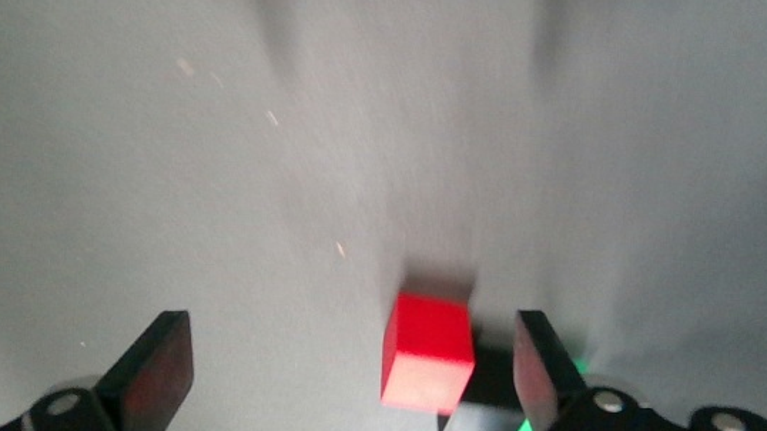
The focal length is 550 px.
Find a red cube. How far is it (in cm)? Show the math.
Pixel: (426, 351)
Edges: (417, 409), (439, 300)
Span in the image = √((439 - 417)² + (409 - 300)²) = 111 px
Actual span ≈ 5.1 cm
Distance from the camera = focal length × actual span / span in the image = 550 × 5.1 / 111 = 25.3 cm
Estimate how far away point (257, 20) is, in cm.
19.1
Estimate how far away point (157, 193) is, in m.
0.231
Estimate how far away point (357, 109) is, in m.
0.207
